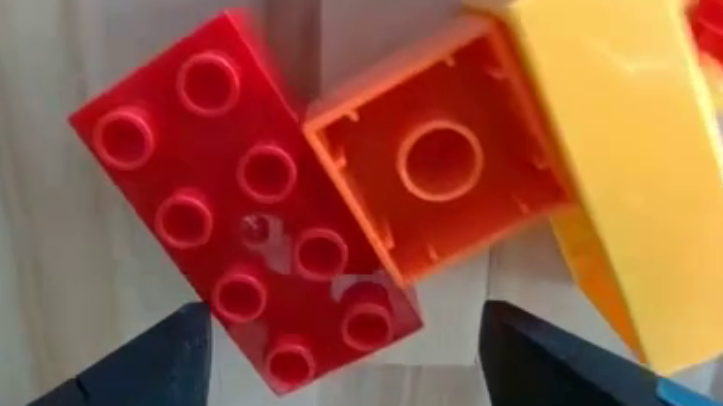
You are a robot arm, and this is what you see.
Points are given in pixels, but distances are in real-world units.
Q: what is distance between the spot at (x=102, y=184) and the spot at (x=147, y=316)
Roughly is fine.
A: About 3 cm
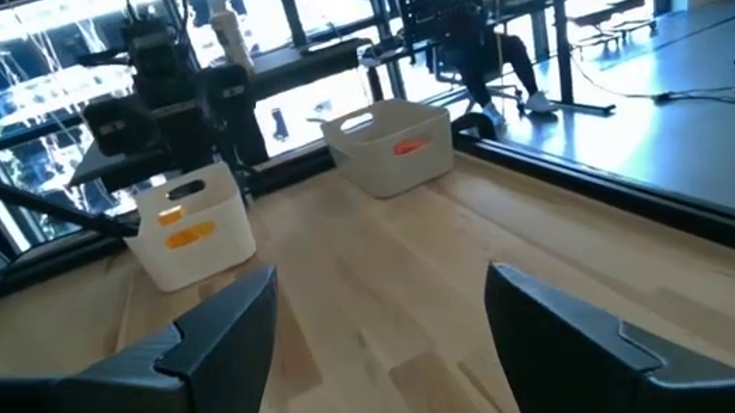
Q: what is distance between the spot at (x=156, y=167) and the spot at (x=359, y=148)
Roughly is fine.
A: About 62 cm
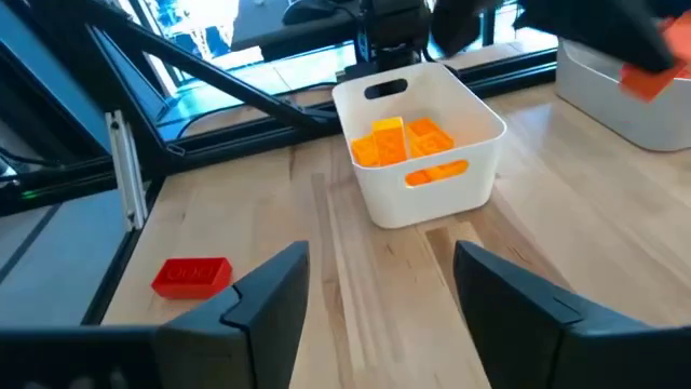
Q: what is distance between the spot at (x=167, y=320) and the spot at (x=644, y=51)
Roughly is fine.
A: About 39 cm
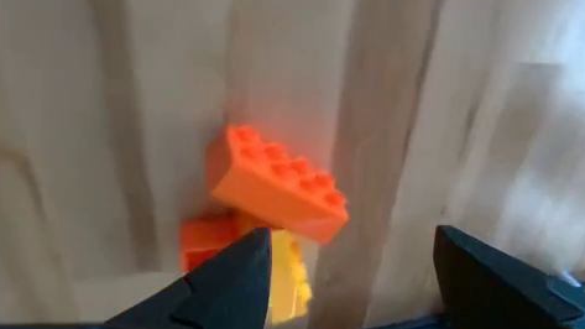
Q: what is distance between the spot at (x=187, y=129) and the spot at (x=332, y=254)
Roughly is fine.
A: About 12 cm
